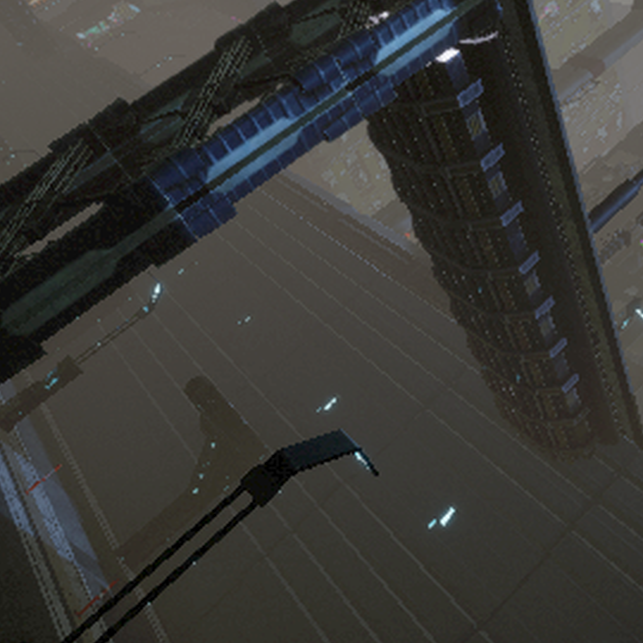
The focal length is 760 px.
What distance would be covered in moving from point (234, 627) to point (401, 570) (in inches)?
187

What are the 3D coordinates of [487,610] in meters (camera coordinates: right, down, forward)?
(4.06, 6.86, 18.37)

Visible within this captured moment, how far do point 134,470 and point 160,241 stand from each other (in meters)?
17.7

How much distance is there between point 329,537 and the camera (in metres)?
21.5

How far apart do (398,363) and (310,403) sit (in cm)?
318

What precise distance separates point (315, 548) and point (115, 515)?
299 inches

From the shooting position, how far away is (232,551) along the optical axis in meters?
22.8

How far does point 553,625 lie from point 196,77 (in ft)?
46.0

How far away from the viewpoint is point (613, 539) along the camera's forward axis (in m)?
17.8

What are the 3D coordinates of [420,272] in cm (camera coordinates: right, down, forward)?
(374, -184, 2771)

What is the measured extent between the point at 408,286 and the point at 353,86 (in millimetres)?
16754

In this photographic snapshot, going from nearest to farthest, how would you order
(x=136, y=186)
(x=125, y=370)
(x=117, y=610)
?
1. (x=136, y=186)
2. (x=117, y=610)
3. (x=125, y=370)

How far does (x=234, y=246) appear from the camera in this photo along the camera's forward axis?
33.5 meters

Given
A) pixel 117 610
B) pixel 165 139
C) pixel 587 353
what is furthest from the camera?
pixel 117 610

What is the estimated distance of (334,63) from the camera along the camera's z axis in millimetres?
10691

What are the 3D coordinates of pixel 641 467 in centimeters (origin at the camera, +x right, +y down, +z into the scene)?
(816, 372, 1853)

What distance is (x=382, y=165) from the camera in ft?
236

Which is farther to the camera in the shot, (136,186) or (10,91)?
(10,91)

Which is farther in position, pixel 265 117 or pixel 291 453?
pixel 265 117

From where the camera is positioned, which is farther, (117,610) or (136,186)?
(117,610)

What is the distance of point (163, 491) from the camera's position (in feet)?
84.6

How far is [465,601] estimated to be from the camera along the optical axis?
1878 cm

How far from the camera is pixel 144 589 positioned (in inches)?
925
